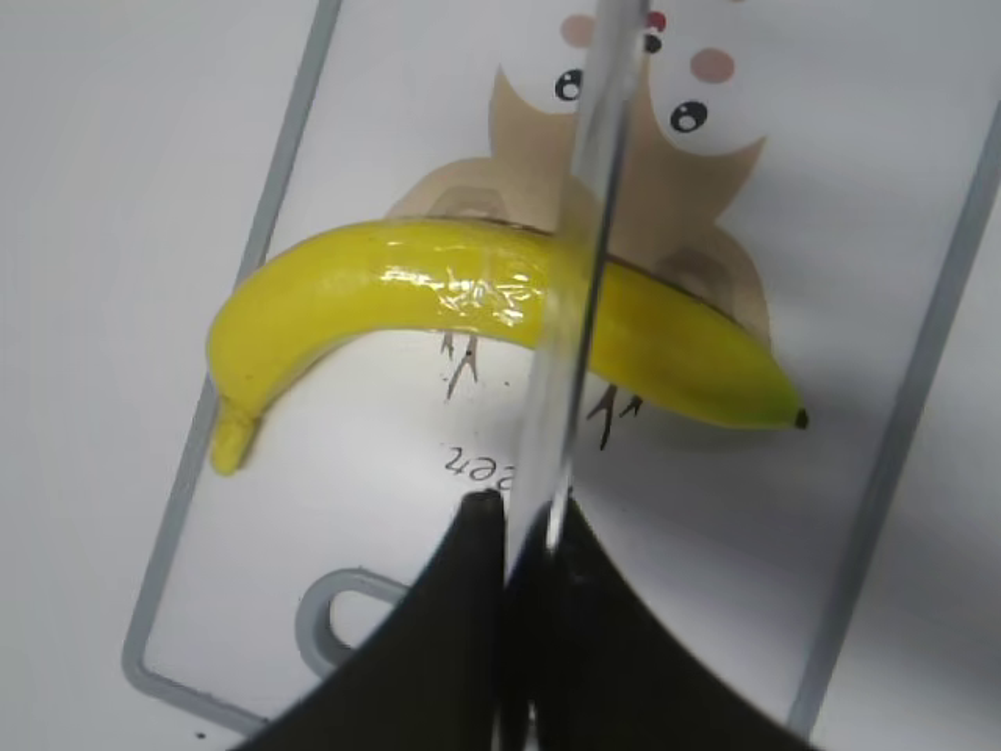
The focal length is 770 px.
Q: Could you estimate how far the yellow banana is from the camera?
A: About 8.5 inches
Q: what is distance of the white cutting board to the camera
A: About 9.4 inches
